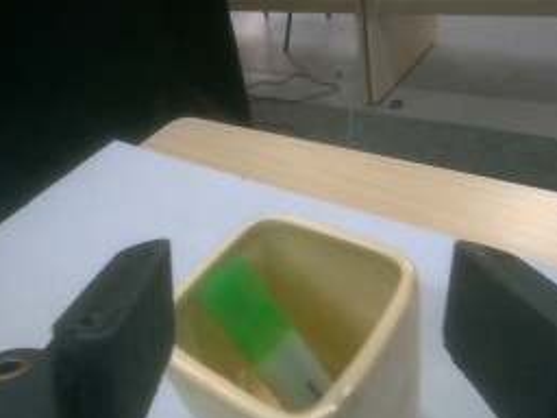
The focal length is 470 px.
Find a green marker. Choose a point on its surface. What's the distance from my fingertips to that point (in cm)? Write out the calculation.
Where the fingertips would meet: pixel (304, 267), depth ≈ 11.2 cm
Green marker: pixel (233, 294), depth ≈ 19.4 cm
Forward = object depth - fingertip depth = 19.4 - 11.2 = 8.2 cm
Right of the fingertips ≈ -2.2 cm
Down from the fingertips ≈ 1.6 cm
Total distance = sqrt(forward^2 + right^2 + down^2) = sqrt(8.2^2 + (-2.2)^2 + 1.6^2) = 8.6 cm
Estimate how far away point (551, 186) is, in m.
1.293
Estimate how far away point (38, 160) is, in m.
0.926
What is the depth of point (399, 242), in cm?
33.4
